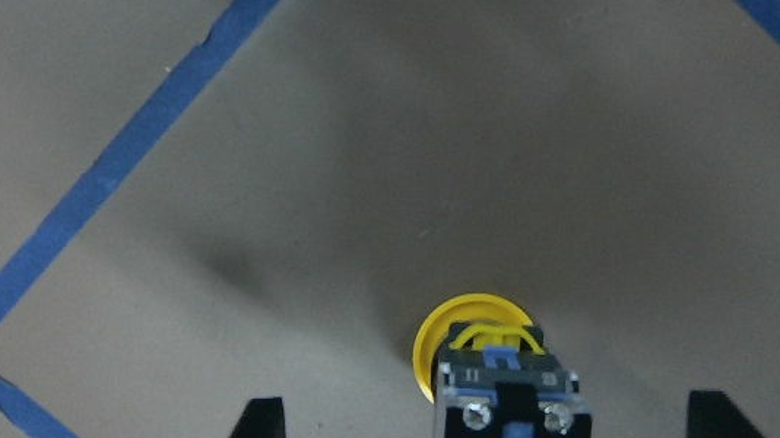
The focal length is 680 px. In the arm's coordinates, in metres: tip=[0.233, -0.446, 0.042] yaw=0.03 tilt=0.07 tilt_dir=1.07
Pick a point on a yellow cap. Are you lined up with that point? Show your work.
Yellow cap: at (469, 307)
Going straight down, the gripper lands at: (481, 410)
Offset right in the image ~ 0.000 m
Offset up in the image ~ 0.013 m
Image right, in the arm's axes = (cos(yaw), sin(yaw)) = (cos(0.03), sin(0.03)) = (1.000, 0.030)
Image up, in the arm's axes = (-sin(yaw), cos(yaw)) = (-0.030, 1.000)
Move = offset right * image right + offset up * image up = 0.000 * (1.000, 0.030) + 0.013 * (-0.030, 1.000) = (0.000, 0.013) m
New position = tip + move = (0.233, -0.446) + (0.000, 0.013) = (0.233, -0.433) m
Distance to move = sqrt(0.000**2 + 0.013**2) = 0.013 m
Lined up (within 0.02 m)? 0.013 < 0.02, so yes
